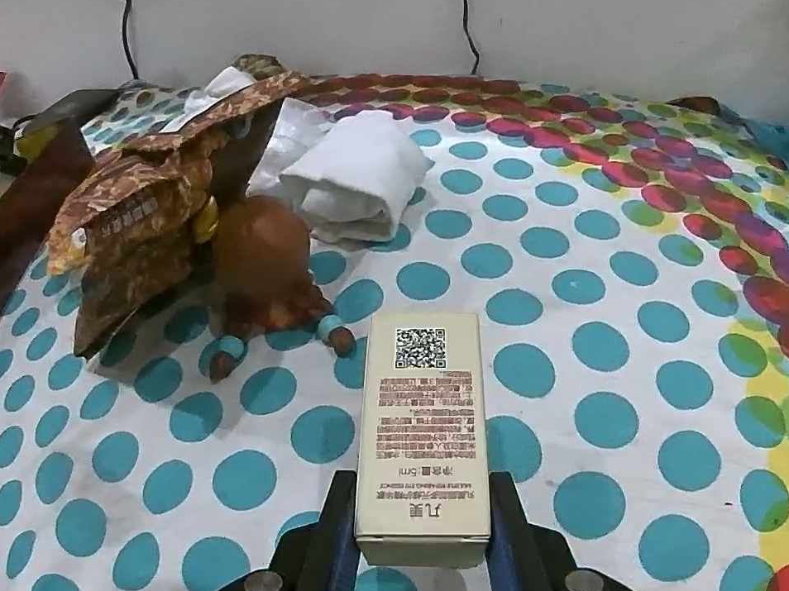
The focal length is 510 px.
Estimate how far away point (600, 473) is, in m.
0.17
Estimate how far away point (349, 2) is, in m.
0.36
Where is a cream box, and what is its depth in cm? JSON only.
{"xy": [423, 425], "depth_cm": 11.5}
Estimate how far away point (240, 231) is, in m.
0.18
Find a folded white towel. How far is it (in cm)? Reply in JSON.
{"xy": [365, 181], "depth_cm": 22.6}
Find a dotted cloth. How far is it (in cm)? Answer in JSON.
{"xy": [630, 375], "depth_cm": 19.0}
